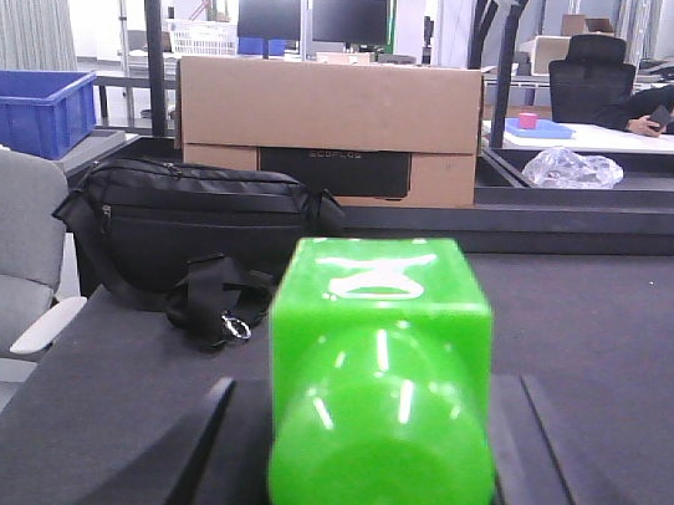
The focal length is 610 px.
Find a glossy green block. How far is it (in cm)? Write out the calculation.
Position in the image: (381, 331)
Endpoints: (272, 403), (488, 403)
Span in the image = 488 - 272 = 216 px
Real span: about 2.9 cm
Distance = focal length * real span / span in the image = 610 * 2.9 / 216 = 8.2 cm
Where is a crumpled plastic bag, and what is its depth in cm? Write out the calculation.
Position in the image: (573, 166)
Endpoints: (524, 167), (622, 167)
Span in the image = 622 - 524 = 98 px
Real span: about 26.0 cm
Distance = focal length * real span / span in the image = 610 * 26.0 / 98 = 161.8 cm
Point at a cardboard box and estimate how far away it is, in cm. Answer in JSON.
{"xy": [331, 122], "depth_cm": 92.2}
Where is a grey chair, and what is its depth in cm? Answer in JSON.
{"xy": [19, 258], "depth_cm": 111.9}
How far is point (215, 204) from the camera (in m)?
0.788
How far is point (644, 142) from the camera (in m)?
2.193
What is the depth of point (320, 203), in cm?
83.9
